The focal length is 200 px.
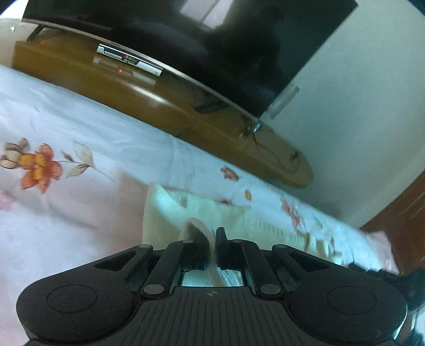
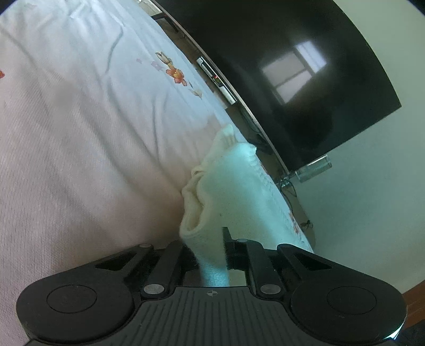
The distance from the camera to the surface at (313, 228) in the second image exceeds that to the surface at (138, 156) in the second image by 1003 mm.
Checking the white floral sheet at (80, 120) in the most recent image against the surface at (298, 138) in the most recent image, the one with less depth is the white floral sheet at (80, 120) in the most recent image.
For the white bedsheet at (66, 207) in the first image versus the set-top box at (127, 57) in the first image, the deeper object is the set-top box.
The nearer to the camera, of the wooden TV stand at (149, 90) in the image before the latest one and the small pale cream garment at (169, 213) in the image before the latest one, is the small pale cream garment.
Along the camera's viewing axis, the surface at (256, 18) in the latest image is 595 mm out.
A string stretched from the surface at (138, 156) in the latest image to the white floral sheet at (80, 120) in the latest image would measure 40 mm.
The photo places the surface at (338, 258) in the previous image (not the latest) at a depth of 316 mm.
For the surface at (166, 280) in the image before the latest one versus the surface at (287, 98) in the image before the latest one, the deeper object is the surface at (287, 98) in the image before the latest one.
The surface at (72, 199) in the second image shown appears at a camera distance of 66 mm.
